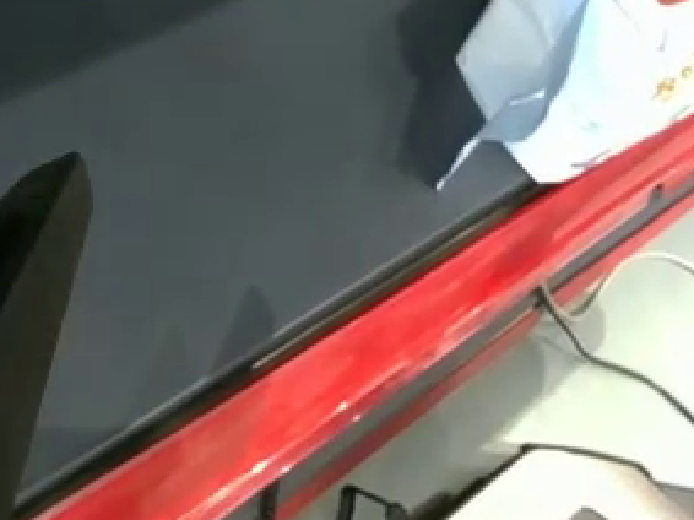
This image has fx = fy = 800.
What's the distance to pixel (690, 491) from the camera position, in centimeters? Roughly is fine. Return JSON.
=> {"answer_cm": 111}
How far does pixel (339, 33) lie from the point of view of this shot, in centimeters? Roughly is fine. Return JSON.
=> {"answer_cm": 36}
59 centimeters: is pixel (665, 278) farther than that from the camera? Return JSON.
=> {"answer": true}
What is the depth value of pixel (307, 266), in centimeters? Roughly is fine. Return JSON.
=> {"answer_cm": 32}
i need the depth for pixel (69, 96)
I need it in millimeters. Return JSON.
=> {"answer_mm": 328}
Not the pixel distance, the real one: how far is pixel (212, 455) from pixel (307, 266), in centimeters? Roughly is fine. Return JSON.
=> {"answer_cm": 8}
